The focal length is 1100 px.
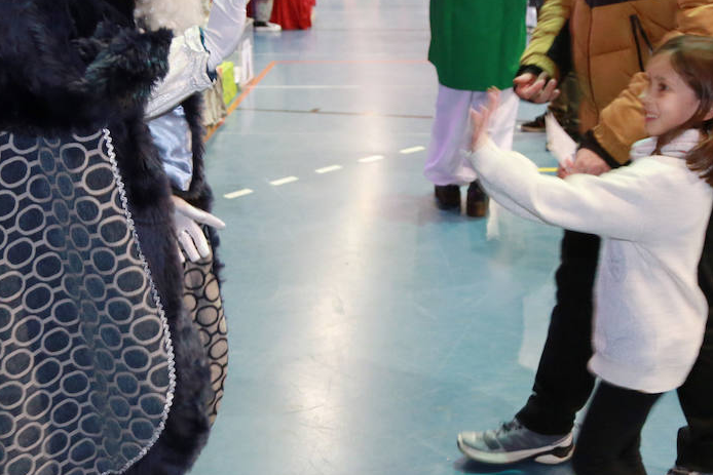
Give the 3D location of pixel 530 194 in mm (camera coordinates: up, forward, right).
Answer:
(85, 2147, 342)

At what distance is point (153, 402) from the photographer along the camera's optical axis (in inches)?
87.0

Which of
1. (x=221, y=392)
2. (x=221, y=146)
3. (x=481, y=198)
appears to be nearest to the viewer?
(x=221, y=392)

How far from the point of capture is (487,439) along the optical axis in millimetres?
3144

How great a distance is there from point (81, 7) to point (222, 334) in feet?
3.06

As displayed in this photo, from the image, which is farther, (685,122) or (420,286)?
(420,286)

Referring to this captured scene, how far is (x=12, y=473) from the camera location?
2148 mm

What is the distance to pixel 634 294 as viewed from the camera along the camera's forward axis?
2.29m

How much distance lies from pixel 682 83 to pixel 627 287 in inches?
17.5

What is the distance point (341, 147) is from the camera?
22.7ft

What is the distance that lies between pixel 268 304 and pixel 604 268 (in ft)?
7.26

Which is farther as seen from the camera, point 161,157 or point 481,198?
point 481,198

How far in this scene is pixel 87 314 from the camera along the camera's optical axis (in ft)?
7.07

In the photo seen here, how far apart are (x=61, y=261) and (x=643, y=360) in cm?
119

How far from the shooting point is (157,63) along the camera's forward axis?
2087mm

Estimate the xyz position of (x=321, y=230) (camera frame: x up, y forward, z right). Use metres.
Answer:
(0.04, 5.27, -0.17)

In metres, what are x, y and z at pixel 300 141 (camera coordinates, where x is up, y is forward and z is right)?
(0.62, 7.04, -0.36)

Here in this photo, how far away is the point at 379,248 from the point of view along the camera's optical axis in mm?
5011

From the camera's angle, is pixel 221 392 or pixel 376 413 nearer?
pixel 221 392

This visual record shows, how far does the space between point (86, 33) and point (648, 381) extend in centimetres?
134

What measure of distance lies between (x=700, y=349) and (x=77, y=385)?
4.67 feet

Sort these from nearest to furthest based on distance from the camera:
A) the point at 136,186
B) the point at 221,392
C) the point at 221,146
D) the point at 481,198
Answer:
the point at 136,186 < the point at 221,392 < the point at 481,198 < the point at 221,146

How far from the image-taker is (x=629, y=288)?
2.30 m
